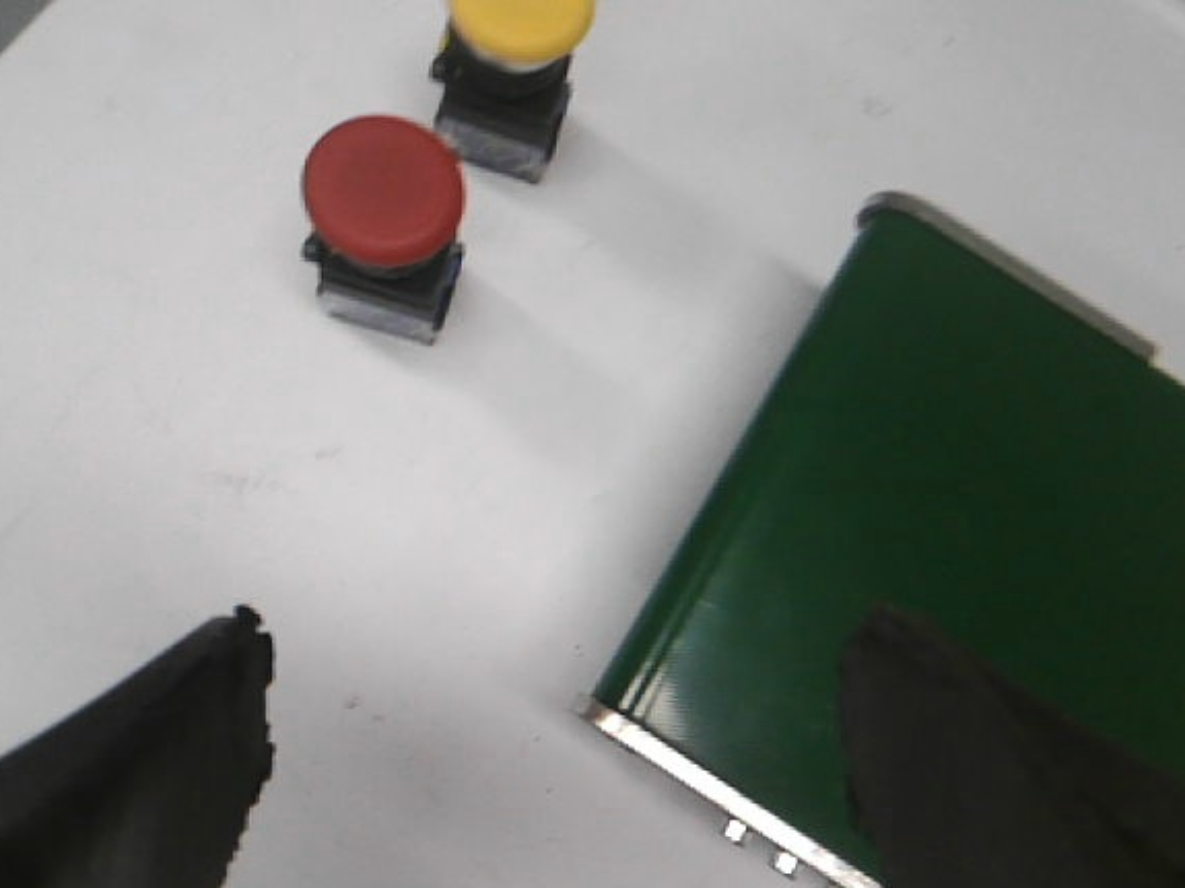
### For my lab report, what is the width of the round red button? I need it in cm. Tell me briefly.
That'd be about 3.7 cm.

